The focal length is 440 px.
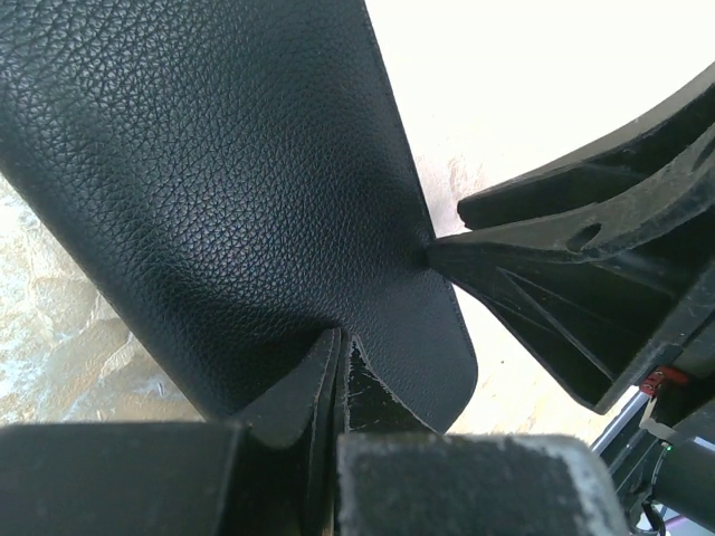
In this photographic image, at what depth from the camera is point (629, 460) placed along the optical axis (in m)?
0.381

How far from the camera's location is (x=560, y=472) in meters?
0.031

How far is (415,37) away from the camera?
0.173m

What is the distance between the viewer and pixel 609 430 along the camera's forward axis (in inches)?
14.41

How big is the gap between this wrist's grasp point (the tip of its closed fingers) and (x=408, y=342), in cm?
3.9

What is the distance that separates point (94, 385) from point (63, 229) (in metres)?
0.054

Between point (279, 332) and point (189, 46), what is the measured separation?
8.5cm

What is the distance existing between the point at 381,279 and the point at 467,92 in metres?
0.098

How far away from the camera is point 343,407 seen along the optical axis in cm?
8.5

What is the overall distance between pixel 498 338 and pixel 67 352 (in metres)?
0.201

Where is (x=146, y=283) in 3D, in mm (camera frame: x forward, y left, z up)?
(115, 58, -3)

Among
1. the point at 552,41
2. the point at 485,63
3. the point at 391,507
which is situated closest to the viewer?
the point at 391,507

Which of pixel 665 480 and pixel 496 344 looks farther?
pixel 665 480

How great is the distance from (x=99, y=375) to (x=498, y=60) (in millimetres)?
206

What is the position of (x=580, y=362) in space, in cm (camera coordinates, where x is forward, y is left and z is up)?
(13.6, -6.8, -2.9)

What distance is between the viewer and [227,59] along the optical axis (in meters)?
0.115

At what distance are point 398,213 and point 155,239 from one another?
84mm

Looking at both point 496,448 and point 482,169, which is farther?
point 482,169

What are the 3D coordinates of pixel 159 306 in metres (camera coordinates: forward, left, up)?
(0.118, 0.056, -0.010)

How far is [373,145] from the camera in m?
0.149

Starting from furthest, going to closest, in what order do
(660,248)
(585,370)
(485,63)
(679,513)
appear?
(679,513), (485,63), (585,370), (660,248)

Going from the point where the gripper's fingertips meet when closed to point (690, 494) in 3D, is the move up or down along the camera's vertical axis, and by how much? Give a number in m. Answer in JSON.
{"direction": "down", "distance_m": 0.161}

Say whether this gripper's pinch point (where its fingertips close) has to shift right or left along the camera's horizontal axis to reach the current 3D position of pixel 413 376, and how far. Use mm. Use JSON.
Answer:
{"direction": "right", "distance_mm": 29}

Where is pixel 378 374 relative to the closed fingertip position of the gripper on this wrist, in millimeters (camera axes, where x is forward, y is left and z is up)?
(22, -13, -16)

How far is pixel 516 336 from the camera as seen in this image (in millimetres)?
152

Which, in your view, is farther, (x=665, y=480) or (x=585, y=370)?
(x=665, y=480)

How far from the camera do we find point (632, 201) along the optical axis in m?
0.092
